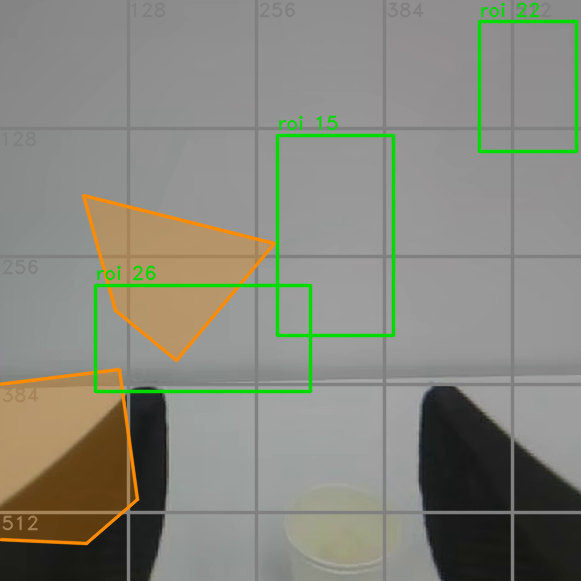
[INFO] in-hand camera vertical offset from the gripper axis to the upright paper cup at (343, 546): 28.4 centimetres down.
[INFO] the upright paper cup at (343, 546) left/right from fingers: 3.9 centimetres to the right.
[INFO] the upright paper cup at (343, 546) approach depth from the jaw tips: 26.8 centimetres.
